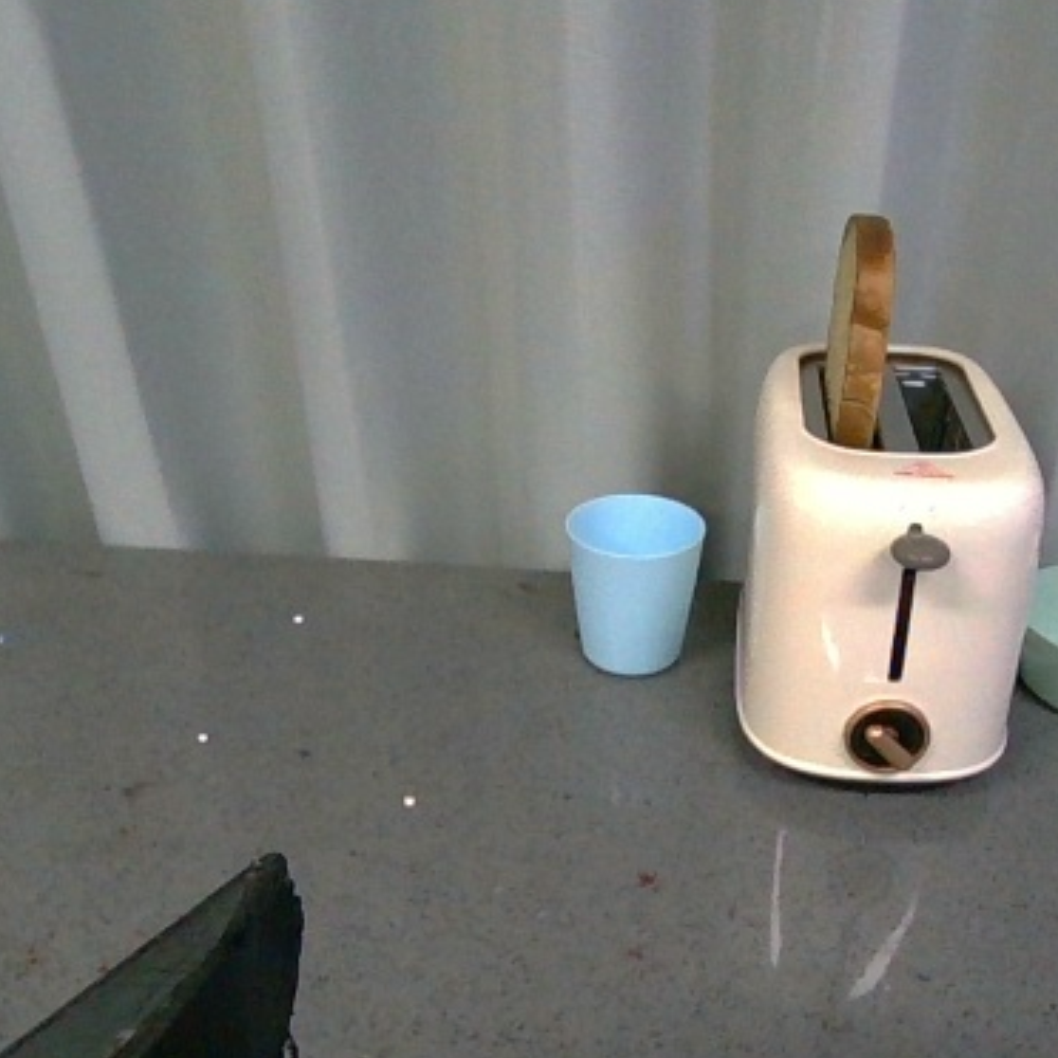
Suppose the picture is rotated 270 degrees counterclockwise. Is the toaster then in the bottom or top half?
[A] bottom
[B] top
A
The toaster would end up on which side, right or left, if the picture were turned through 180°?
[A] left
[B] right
A
